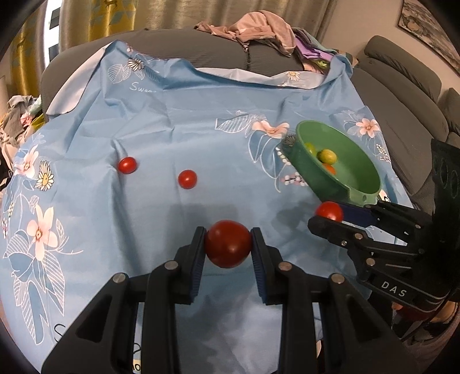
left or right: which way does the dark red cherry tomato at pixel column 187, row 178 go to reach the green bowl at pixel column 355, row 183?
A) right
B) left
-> A
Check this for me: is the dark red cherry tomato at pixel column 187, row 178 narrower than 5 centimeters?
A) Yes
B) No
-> A
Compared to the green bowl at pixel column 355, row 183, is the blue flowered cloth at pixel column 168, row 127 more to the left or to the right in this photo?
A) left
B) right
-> A
